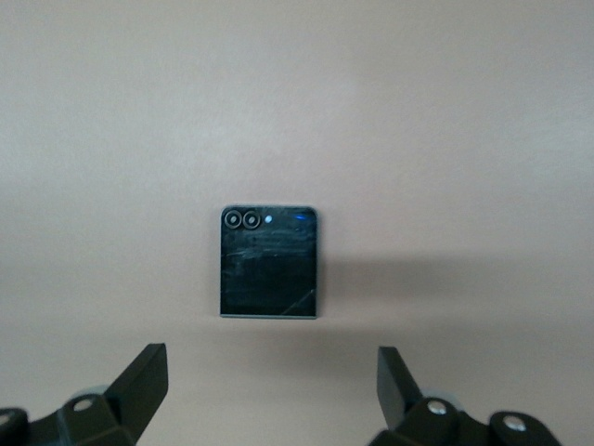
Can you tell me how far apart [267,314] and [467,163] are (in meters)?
0.187

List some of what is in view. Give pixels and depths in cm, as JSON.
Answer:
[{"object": "small square black flip phone", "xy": [268, 262], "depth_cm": 26.5}]

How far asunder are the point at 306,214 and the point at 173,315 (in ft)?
0.428

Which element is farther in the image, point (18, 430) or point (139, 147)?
point (139, 147)

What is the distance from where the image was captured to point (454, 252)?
270 millimetres

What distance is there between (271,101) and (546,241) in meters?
0.231

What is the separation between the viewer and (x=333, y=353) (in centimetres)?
27.7

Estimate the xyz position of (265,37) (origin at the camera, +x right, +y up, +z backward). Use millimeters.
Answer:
(-25, 138, -264)

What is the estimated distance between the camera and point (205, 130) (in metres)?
0.269

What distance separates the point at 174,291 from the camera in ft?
0.907

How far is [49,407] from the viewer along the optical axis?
285 millimetres

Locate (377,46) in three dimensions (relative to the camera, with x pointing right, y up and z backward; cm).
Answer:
(5.7, 13.1, -26.3)

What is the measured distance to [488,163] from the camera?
26.6 cm

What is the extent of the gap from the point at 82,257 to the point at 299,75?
0.711 ft

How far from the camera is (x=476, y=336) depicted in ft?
0.898

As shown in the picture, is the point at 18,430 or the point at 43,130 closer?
the point at 18,430

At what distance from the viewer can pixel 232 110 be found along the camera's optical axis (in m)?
0.267
